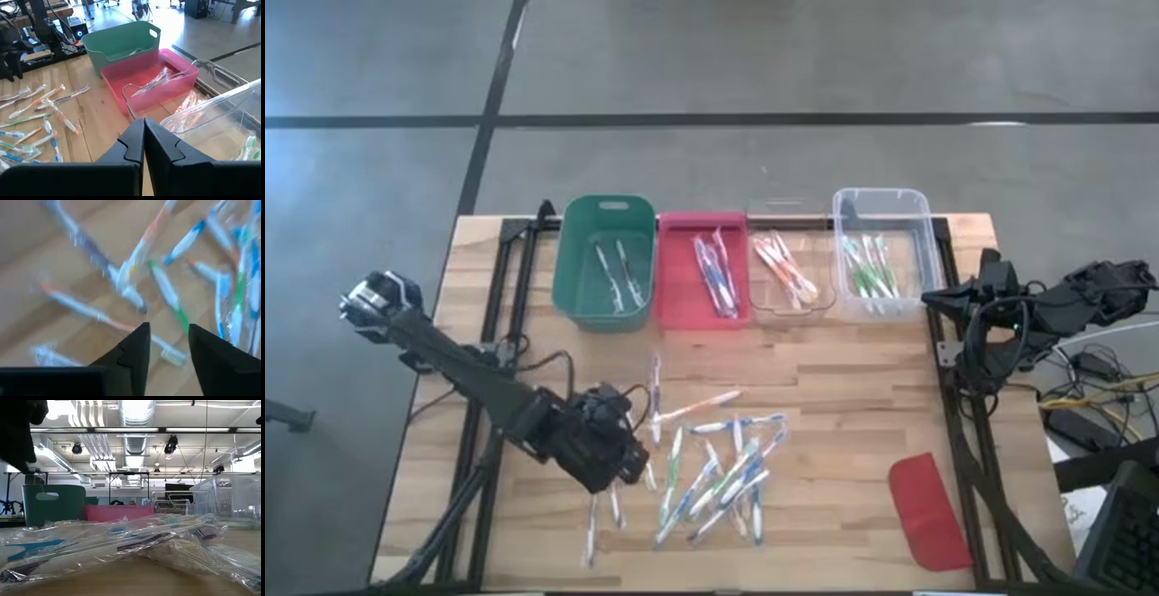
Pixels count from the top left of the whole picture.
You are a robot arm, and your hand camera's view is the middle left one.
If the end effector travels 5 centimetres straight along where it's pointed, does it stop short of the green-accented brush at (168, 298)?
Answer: Yes.
